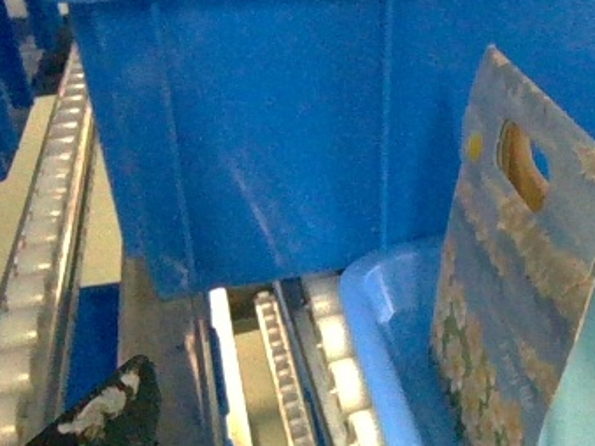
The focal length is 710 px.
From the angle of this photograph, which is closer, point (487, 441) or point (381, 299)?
point (487, 441)

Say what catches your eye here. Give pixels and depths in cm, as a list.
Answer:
- standing flower gift bag (537, 343): 21.7 cm

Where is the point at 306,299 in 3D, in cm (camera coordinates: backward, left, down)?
(-41.5, -0.6, 4.4)

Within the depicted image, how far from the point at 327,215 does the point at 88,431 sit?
0.29 metres

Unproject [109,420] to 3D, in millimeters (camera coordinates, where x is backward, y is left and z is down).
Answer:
(-86, 22, 23)

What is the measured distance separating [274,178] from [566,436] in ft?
0.62

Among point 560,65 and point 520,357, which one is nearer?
point 520,357

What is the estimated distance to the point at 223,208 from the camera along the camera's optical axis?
0.36 meters

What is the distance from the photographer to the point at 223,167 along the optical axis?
34.6 cm

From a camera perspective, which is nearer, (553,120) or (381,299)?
(553,120)

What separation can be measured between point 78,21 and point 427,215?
0.640 feet

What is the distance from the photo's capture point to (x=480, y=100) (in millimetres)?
269

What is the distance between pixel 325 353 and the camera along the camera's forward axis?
0.37 m

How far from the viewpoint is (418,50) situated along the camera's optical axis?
33.1 cm

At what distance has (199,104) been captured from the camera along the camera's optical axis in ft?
1.07

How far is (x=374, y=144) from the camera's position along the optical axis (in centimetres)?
35.4

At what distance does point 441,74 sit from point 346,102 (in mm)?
49

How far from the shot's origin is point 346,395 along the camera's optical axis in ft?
1.11
